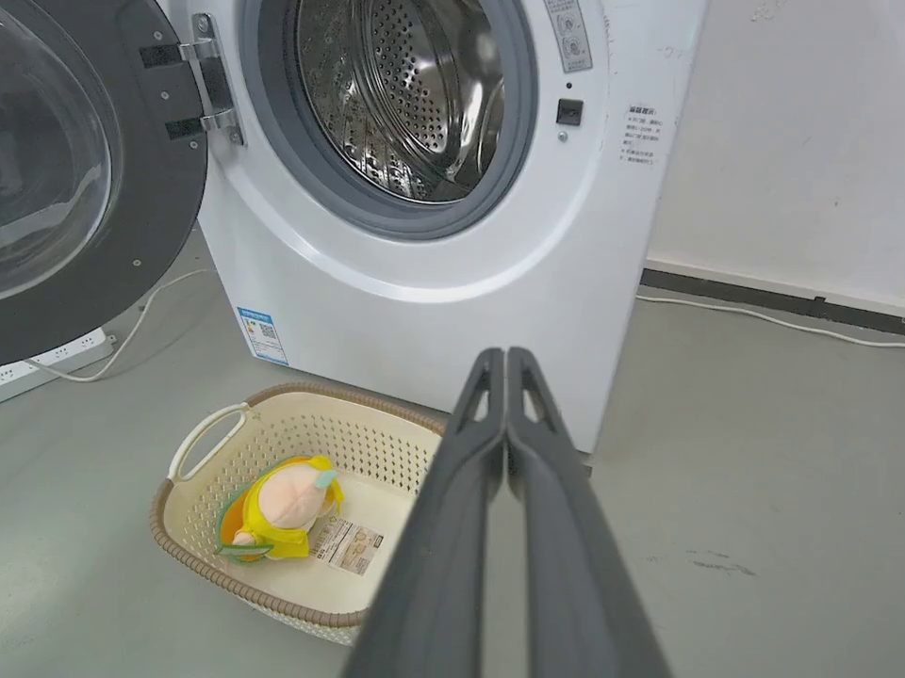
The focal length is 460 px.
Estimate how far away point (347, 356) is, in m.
0.716
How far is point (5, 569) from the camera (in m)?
0.549
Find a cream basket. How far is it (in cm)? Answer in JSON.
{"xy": [377, 439], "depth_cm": 60.3}
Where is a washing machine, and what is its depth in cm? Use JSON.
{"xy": [406, 147], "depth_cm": 83.6}
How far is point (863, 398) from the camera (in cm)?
80.2
